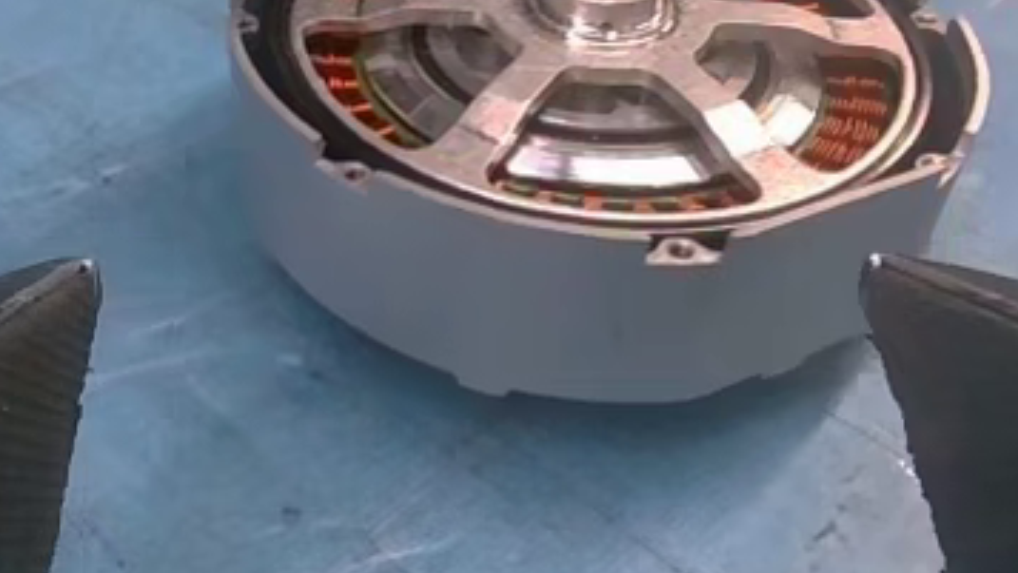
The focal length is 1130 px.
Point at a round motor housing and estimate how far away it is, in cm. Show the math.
Position in the image: (594, 126)
Endpoints: (240, 132), (973, 132)
Span in pixels = 973 − 240 = 733 px
Actual span ≈ 8.3 cm
Distance = focal length × actual span / span in pixels = 1130 × 8.3 / 733 = 12.8 cm
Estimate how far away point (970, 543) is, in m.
0.08
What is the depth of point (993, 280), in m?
0.09
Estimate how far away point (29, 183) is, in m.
0.17
